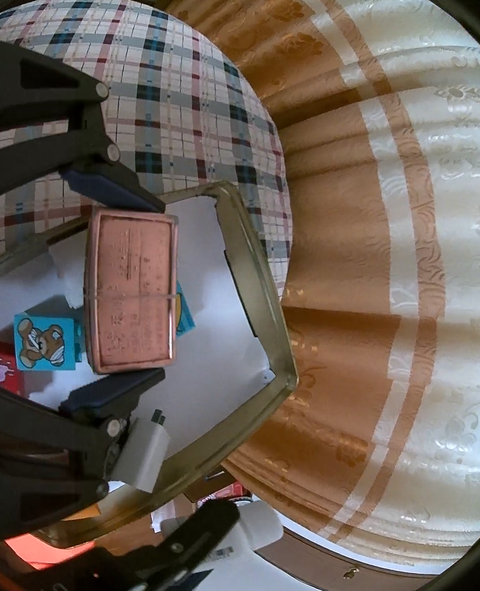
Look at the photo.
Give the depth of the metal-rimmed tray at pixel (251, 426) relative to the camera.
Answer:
18.9 centimeters
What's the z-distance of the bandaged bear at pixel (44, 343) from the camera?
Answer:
9.6 centimeters
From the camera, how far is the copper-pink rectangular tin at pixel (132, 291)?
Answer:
9.6 centimeters
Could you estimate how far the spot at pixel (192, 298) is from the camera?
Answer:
19.2 centimeters
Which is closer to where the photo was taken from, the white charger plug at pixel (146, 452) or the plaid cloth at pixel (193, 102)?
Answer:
The white charger plug
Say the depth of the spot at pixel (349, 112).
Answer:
23.0 centimeters
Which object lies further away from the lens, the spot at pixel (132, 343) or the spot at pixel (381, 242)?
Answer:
The spot at pixel (381, 242)
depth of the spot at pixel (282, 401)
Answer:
20.7 centimeters
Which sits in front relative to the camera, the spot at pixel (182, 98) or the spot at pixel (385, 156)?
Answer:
The spot at pixel (182, 98)
